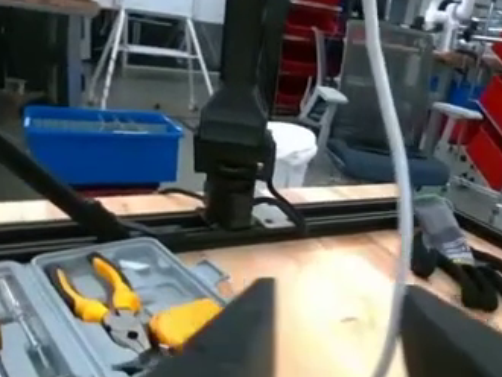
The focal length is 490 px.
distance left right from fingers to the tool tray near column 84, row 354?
left 15.6 centimeters
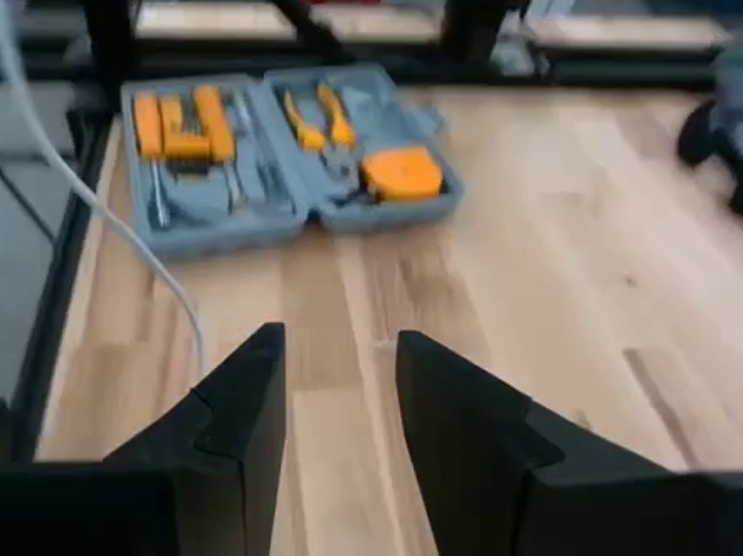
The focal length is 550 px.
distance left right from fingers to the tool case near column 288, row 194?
left 1.5 centimeters
